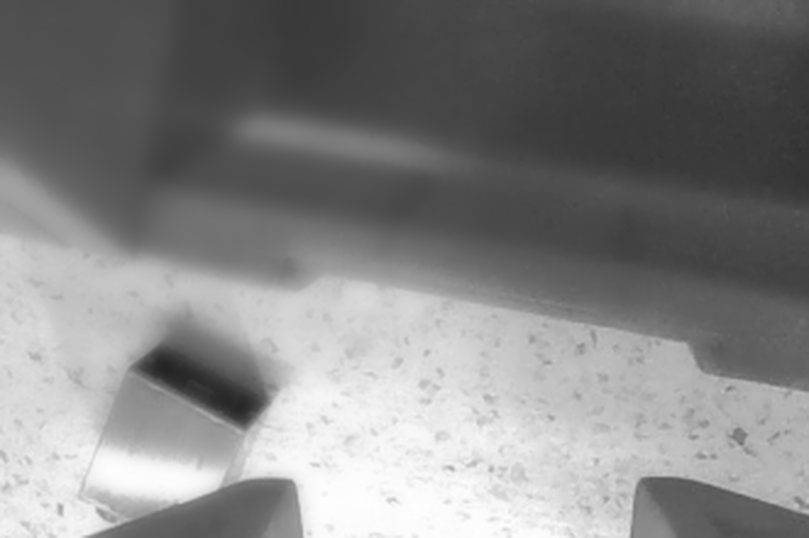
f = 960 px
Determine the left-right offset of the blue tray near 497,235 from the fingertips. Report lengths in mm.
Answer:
6 millimeters right
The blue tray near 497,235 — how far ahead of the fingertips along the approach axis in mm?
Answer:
72 millimeters
